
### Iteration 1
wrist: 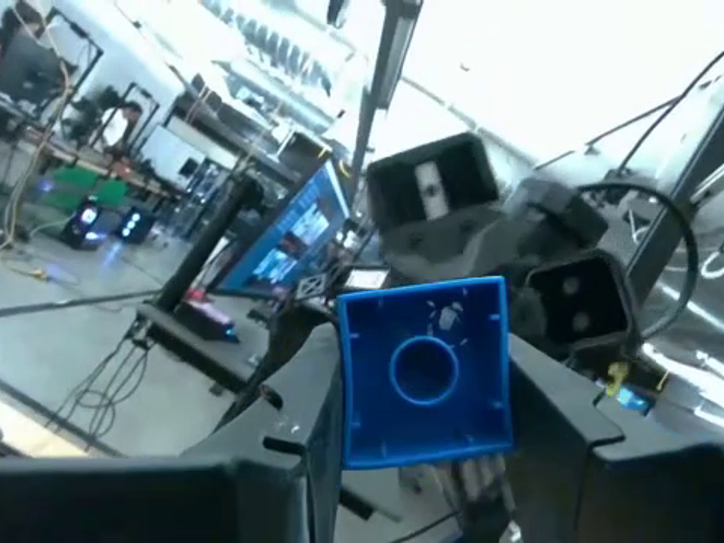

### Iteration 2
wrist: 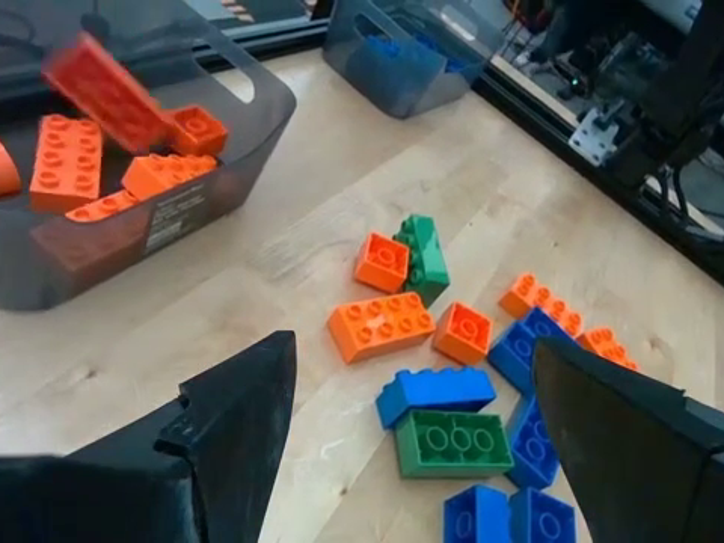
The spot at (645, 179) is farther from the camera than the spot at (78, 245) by 1.3 ft.
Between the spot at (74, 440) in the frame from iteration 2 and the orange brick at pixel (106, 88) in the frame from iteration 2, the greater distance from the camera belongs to the orange brick at pixel (106, 88) in the frame from iteration 2.
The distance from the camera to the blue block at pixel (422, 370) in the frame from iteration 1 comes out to 0.3 ft.
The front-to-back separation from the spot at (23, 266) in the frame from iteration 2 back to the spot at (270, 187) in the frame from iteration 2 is 0.5 ft.
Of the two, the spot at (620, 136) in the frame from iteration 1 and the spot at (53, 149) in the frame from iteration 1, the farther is the spot at (53, 149) in the frame from iteration 1.
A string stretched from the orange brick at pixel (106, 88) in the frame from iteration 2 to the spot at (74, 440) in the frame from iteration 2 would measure 0.7 ft.
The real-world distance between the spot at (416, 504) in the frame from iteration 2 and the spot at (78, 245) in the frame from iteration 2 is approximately 0.7 ft.
